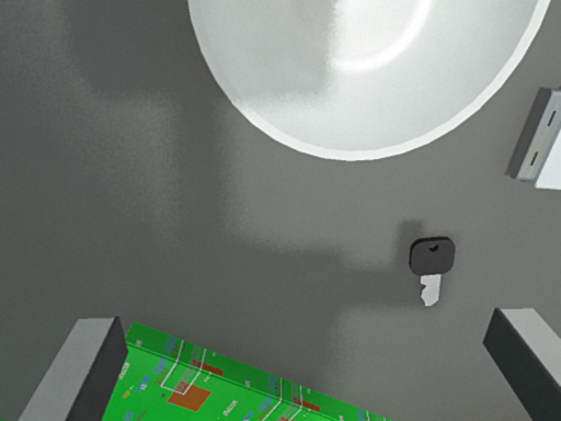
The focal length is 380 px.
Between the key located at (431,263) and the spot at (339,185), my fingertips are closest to the spot at (339,185).
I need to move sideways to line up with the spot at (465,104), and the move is 1.9 inches to the right.
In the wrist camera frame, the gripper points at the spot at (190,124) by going up.
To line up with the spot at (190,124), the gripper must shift left.
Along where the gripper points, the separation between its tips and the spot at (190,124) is 2.7 inches.
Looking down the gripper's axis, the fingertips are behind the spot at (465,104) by 1.6 inches.
